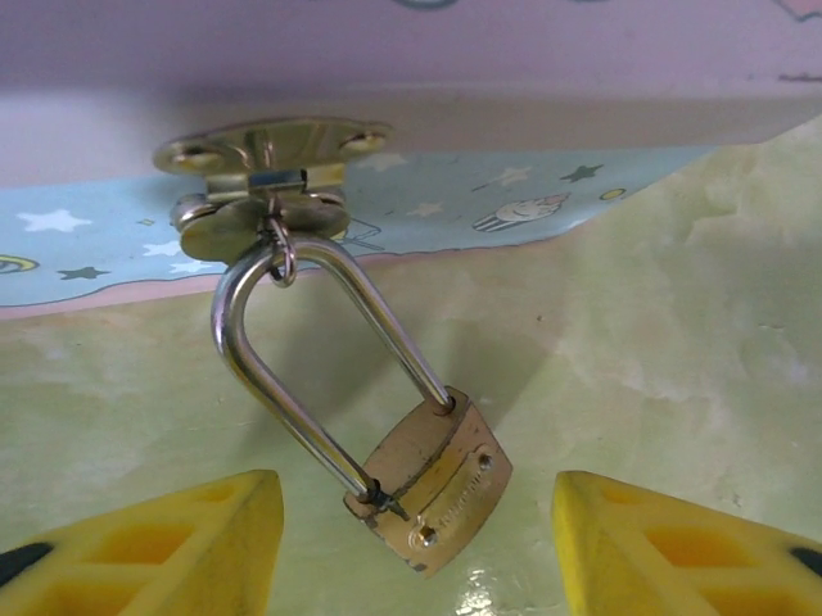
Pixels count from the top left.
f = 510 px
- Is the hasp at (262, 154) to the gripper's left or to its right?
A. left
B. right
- A.
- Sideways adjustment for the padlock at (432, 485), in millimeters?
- Right 3 millimeters.
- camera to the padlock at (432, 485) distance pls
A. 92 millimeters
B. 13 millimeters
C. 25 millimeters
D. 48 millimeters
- A.
